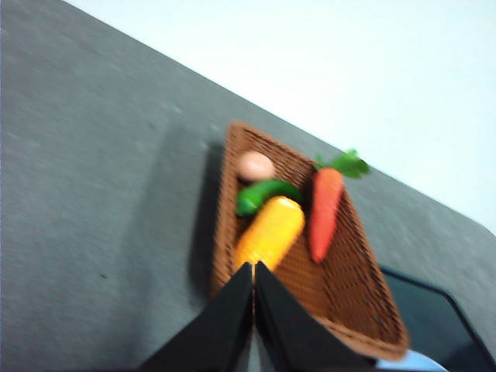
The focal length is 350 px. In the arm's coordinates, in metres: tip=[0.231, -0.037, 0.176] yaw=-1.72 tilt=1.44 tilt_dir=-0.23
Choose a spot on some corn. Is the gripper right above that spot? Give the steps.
Corn: at (270, 231)
Where the gripper would land: below the image
Error right in the image ≈ 0.073 m
Error up in the image ≈ 0.185 m
Image right, in the arm's axes = (cos(yaw), sin(yaw)) = (cos(-1.72), sin(-1.72)) = (-0.149, -0.989)
Image up, in the arm's axes = (-sin(yaw), cos(yaw)) = (0.989, -0.149)
Move = error right × image right + error up × image up = 0.073 × (-0.149, -0.989) + 0.185 × (0.989, -0.149) = (0.172, -0.100) m
Target = tip + move = (0.231, -0.037) + (0.172, -0.100) = (0.403, -0.137) m
Length of the move = √(0.172² + (-0.100)²) = 0.199 m
Lined up (within 0.02 m)? 0.199 ≥ 0.02, so no
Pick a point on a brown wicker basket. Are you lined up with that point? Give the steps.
Brown wicker basket: at (353, 297)
Where the gripper would land: below the image
Error right in the image ≈ 0.187 m
Error up in the image ≈ 0.173 m
Image right, in the arm's axes = (cos(yaw), sin(yaw)) = (cos(-1.72), sin(-1.72)) = (-0.149, -0.989)
Image up, in the arm's axes = (-sin(yaw), cos(yaw)) = (0.989, -0.149)
Move = error right × image right + error up × image up = 0.187 × (-0.149, -0.989) + 0.173 × (0.989, -0.149) = (0.143, -0.211) m
Target = tip + move = (0.231, -0.037) + (0.143, -0.211) = (0.374, -0.248) m
Length of the move = √(0.143² + (-0.211)²) = 0.255 m
Lined up (within 0.02 m)? 0.255 ≥ 0.02, so no
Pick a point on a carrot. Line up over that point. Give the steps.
Carrot: at (325, 211)
Where the gripper would land: below the image
Error right in the image ≈ 0.160 m
Error up in the image ≈ 0.285 m
Image right, in the arm's axes = (cos(yaw), sin(yaw)) = (cos(-1.72), sin(-1.72)) = (-0.149, -0.989)
Image up, in the arm's axes = (-sin(yaw), cos(yaw)) = (0.989, -0.149)
Move = error right × image right + error up × image up = 0.160 × (-0.149, -0.989) + 0.285 × (0.989, -0.149) = (0.258, -0.201) m
Target = tip + move = (0.231, -0.037) + (0.258, -0.201) = (0.489, -0.238) m
Length of the move = √(0.258² + (-0.201)²) = 0.327 m
Lined up before the move (within 0.02 m)? 0.327 ≥ 0.02, so no
